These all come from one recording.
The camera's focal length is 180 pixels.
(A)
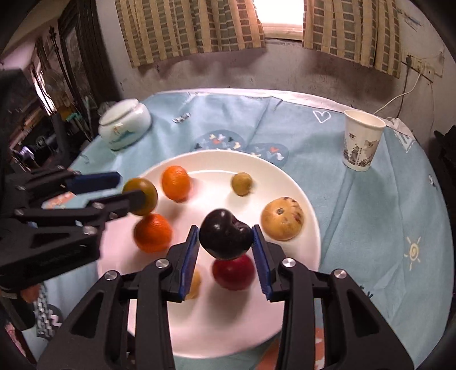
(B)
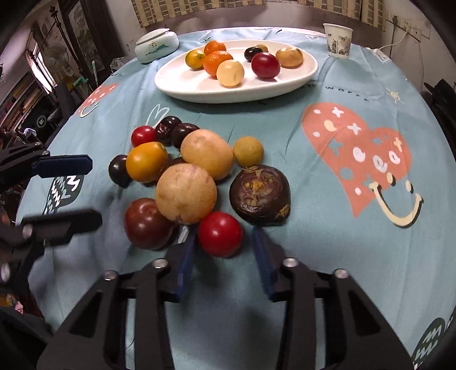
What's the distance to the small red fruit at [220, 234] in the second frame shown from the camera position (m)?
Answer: approximately 0.104 metres
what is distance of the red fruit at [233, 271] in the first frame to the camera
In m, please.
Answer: approximately 0.132 metres
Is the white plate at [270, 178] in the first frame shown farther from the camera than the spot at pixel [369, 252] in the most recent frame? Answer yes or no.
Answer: yes
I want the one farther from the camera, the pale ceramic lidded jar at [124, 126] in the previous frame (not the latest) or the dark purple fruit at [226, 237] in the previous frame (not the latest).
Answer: the pale ceramic lidded jar
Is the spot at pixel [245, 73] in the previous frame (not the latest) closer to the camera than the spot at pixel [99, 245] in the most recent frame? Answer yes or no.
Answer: no
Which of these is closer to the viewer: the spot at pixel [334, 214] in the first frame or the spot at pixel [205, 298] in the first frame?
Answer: the spot at pixel [205, 298] in the first frame
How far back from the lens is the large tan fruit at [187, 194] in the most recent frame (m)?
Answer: approximately 0.101 metres
